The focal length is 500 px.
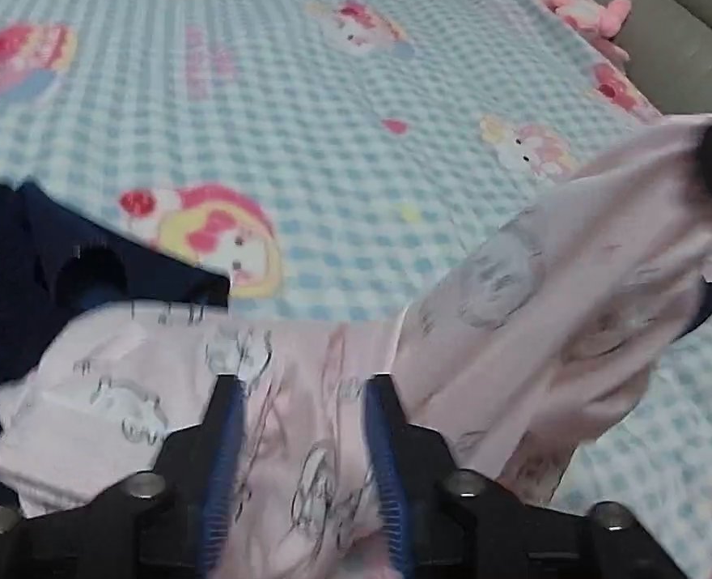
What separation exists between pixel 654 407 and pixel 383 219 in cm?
31.2

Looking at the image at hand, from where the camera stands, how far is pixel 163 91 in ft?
1.461

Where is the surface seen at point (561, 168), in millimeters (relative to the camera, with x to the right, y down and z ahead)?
(291, -163, 641)

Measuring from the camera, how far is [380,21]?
2.549 feet

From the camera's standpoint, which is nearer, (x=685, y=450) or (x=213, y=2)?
(x=685, y=450)

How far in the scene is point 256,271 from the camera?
13.26 inches

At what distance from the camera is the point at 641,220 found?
11.0cm

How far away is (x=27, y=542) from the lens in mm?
60

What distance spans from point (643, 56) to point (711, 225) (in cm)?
105.6

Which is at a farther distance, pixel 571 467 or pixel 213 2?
pixel 213 2

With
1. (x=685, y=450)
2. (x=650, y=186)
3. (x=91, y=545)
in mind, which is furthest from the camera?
(x=685, y=450)

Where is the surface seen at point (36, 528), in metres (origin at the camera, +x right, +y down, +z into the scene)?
(-0.052, 0.041, 0.064)

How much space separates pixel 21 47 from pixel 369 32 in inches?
20.61

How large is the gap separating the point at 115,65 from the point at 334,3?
462 mm

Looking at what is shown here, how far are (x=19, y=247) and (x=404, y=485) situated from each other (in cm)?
20.9

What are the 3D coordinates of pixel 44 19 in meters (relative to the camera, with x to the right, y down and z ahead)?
(-0.381, -0.337, 0.463)

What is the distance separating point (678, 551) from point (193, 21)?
791 mm

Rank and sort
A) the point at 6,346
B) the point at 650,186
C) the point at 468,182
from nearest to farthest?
the point at 650,186 → the point at 6,346 → the point at 468,182

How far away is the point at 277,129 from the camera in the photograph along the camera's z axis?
1.532 ft

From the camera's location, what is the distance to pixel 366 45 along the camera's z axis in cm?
69.2

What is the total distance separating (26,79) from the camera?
38.1 centimetres

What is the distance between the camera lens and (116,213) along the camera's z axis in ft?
1.062
